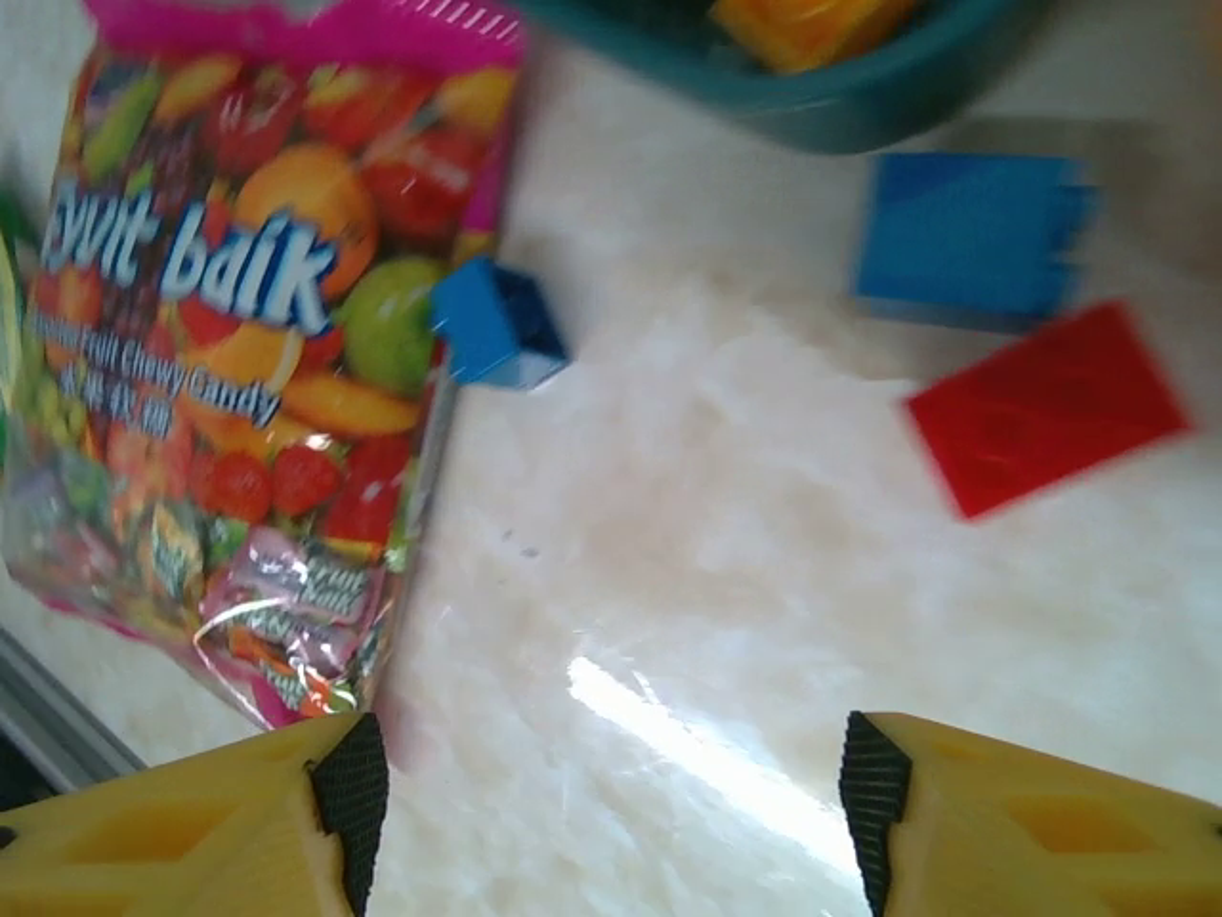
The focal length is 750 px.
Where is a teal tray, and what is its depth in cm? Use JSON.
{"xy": [863, 104], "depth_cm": 14.8}
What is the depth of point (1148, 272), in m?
0.170
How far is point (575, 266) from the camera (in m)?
0.233
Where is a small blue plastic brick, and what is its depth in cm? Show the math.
Position in the image: (969, 234)
Edge pixels: (868, 226), (1067, 249)
Span in pixels = sqrt((1067 - 868)**2 + (249 - 226)**2) = 200 px
Physical span ~ 4.0 cm
Depth = focal length * physical span / span in pixels = 750 * 4.0 / 200 = 15.0 cm
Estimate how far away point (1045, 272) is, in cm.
15.2
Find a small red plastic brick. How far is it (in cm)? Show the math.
Position in the image: (1075, 396)
Edge pixels: (1012, 346), (1076, 470)
Span in pixels = sqrt((1076 - 1012)**2 + (470 - 346)**2) = 140 px
Physical span ~ 3.0 cm
Depth = focal length * physical span / span in pixels = 750 * 3.0 / 140 = 16.1 cm
